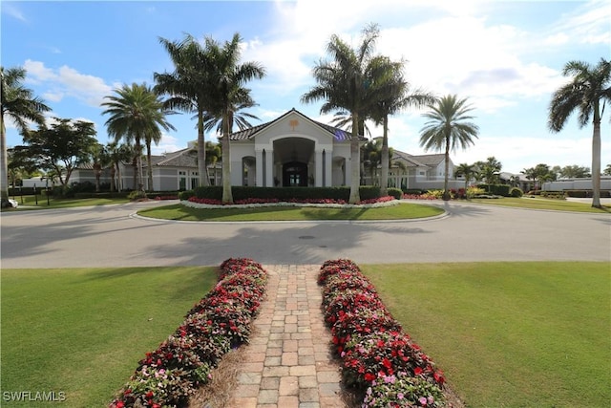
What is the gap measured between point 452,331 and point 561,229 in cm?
1434

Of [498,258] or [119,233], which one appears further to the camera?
[119,233]

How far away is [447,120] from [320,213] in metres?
22.6

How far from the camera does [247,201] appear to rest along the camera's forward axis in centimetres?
2320

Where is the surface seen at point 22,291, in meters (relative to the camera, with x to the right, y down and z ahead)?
(-5.45, 1.69, 6.09)

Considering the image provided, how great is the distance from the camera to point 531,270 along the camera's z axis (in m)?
7.57

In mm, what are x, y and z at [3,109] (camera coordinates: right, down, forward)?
(-25946, -8116, 27125)

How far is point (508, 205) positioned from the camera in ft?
94.5

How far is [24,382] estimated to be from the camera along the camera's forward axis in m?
3.32

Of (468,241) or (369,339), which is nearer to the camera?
(369,339)

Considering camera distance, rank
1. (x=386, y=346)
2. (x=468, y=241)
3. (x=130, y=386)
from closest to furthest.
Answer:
(x=130, y=386) → (x=386, y=346) → (x=468, y=241)

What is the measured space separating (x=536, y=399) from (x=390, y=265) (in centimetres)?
509

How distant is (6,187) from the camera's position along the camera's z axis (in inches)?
1107

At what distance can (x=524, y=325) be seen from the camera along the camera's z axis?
4.65 m

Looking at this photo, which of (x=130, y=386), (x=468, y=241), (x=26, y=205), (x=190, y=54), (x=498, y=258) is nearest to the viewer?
(x=130, y=386)

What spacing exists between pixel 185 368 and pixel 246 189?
2097 cm

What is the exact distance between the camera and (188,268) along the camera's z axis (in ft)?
25.6

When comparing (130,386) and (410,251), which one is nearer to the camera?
(130,386)

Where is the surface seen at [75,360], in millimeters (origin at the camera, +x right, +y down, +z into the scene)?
(-2702, 1842, 3717)

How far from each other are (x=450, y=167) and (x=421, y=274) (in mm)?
58091

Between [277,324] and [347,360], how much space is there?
1594 millimetres

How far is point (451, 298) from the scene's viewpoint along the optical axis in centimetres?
572

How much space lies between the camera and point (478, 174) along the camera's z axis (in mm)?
49906
